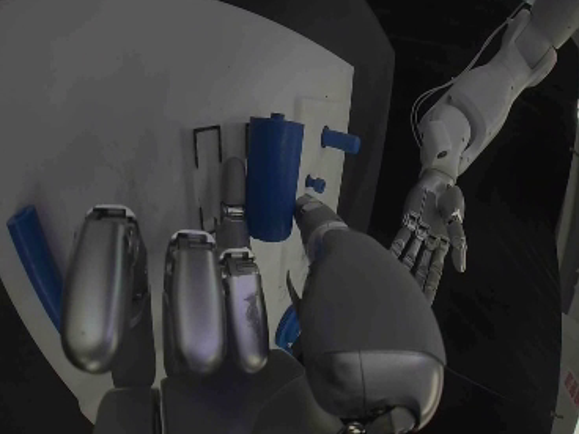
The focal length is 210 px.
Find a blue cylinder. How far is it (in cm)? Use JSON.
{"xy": [277, 142], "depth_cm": 11.3}
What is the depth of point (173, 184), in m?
0.118
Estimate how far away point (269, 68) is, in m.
0.152
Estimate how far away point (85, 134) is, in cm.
7.3
